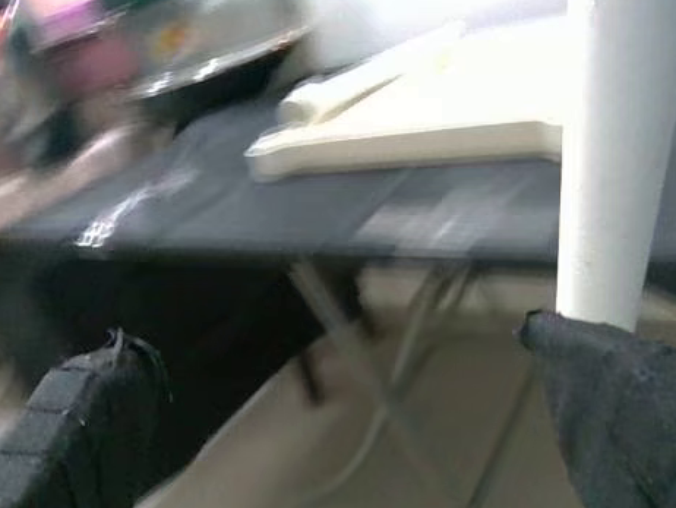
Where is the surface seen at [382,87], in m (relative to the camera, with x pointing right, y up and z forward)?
(0.061, 0.230, 0.842)

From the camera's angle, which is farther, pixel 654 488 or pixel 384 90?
pixel 384 90

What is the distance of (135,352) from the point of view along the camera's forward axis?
0.10m

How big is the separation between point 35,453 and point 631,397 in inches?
2.83

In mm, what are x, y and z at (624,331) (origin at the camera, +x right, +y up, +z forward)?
(41, -11, 87)

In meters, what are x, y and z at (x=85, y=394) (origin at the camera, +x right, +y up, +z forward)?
(-0.032, -0.018, 0.073)

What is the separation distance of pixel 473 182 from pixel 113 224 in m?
0.43

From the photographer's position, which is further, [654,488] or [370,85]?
[370,85]

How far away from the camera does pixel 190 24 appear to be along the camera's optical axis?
1100mm

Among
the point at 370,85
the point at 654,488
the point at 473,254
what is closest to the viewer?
the point at 654,488

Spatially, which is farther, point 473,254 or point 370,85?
point 370,85

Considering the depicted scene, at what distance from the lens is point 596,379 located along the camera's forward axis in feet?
0.27

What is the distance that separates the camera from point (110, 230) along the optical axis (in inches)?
27.78

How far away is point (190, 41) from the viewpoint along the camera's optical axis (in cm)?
111.8

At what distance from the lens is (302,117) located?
2.409 feet

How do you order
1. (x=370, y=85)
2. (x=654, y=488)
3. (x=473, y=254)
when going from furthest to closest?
1. (x=370, y=85)
2. (x=473, y=254)
3. (x=654, y=488)

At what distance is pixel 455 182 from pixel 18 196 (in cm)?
90.4

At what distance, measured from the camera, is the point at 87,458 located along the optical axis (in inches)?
2.70

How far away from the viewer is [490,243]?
0.45 meters

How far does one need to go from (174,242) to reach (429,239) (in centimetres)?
27.7

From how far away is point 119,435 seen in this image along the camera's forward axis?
77 millimetres
